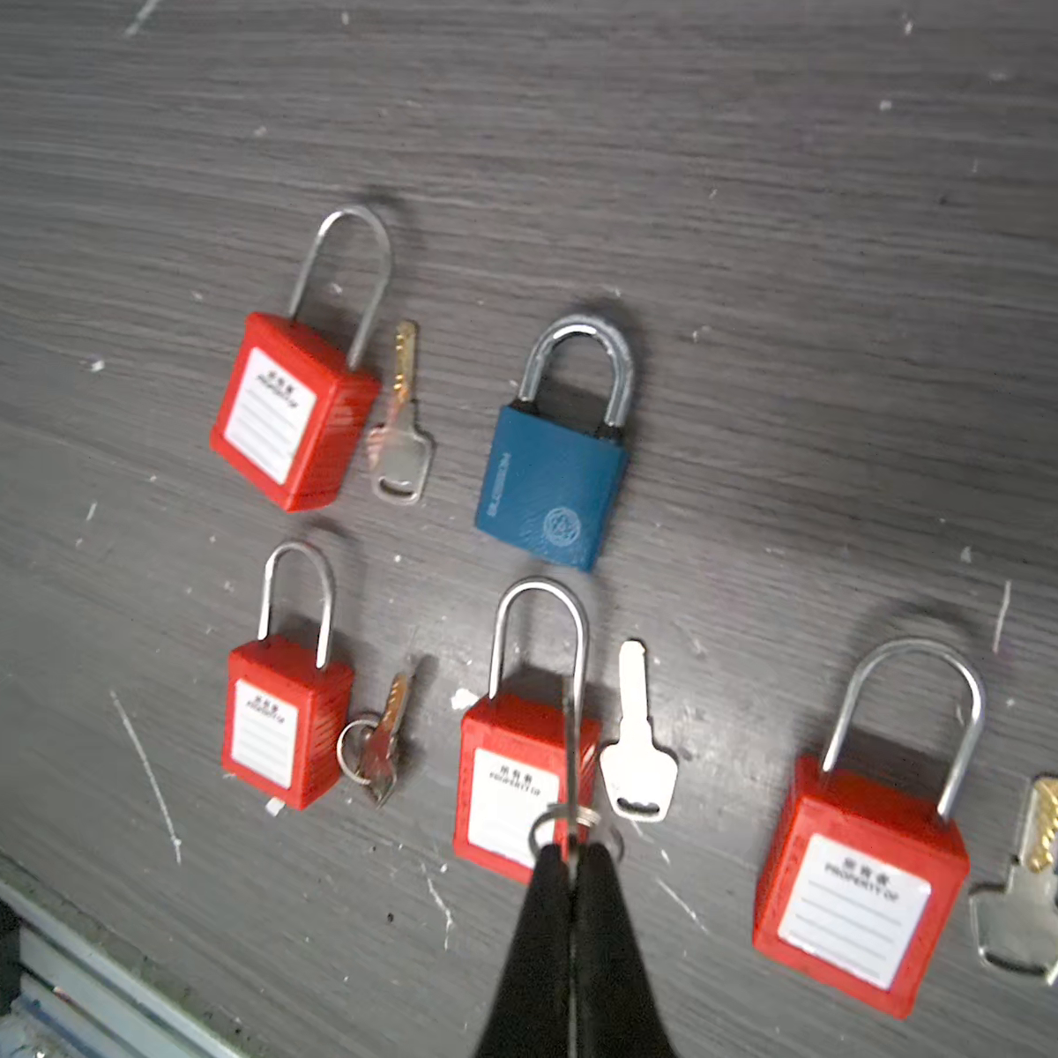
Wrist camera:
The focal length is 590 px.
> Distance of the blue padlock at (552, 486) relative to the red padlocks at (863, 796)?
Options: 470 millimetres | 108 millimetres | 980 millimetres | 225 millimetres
108 millimetres
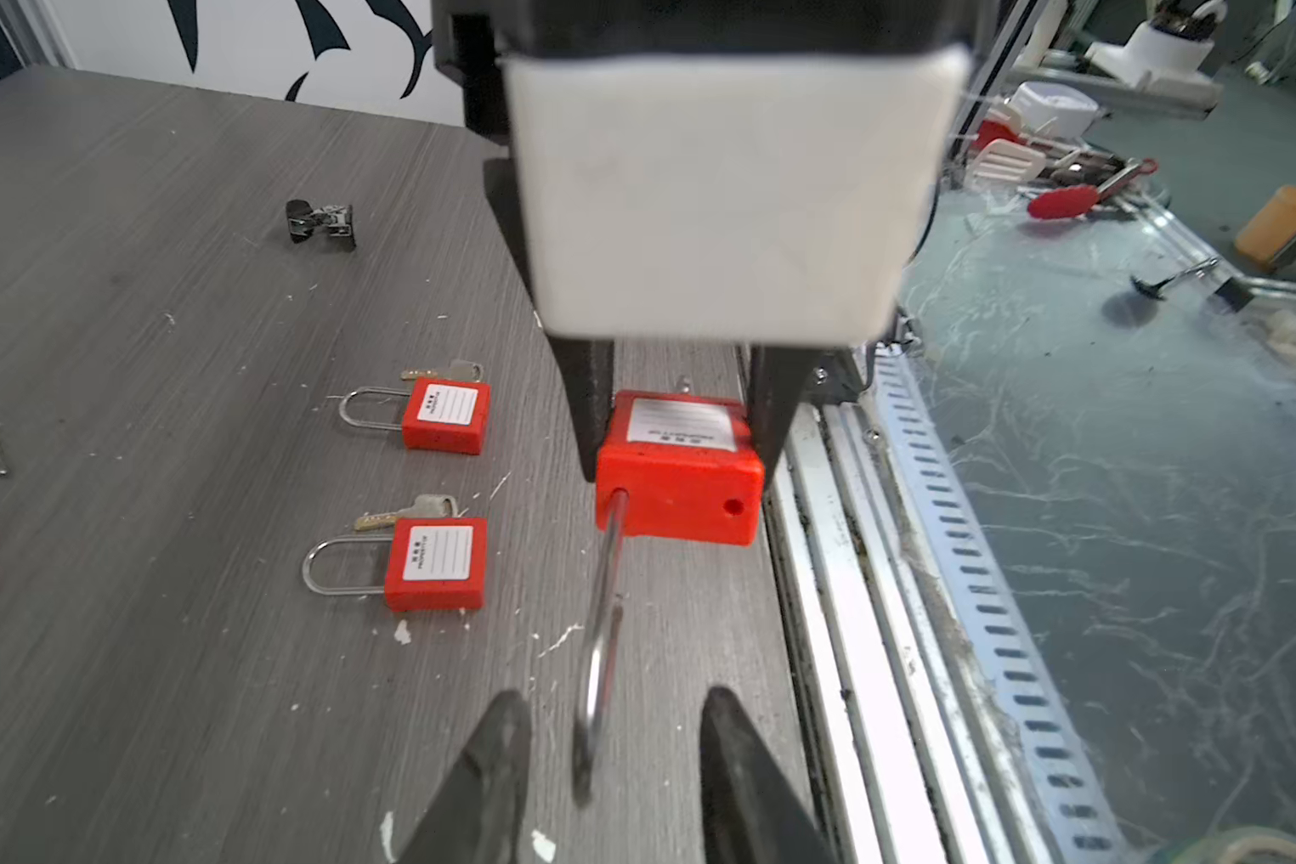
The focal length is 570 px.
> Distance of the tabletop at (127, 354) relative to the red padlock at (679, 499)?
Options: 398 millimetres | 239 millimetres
398 millimetres
